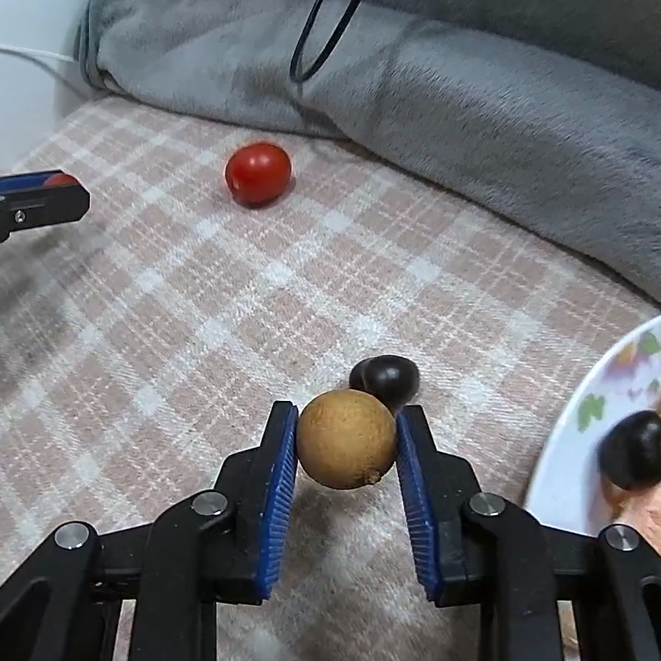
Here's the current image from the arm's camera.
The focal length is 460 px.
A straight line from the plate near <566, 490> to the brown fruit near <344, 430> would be 0.071 m long.
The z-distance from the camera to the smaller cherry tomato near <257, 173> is 0.212 m.
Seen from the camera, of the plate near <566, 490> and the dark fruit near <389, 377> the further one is the dark fruit.
